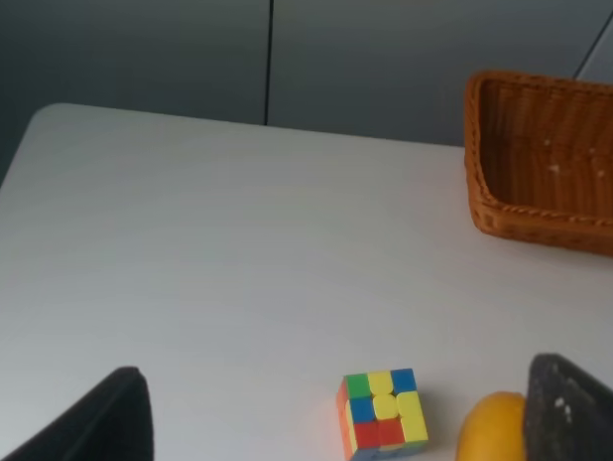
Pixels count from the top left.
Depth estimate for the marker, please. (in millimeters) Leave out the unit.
marker not visible
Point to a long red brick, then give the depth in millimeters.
no long red brick in view
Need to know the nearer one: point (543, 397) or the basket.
point (543, 397)
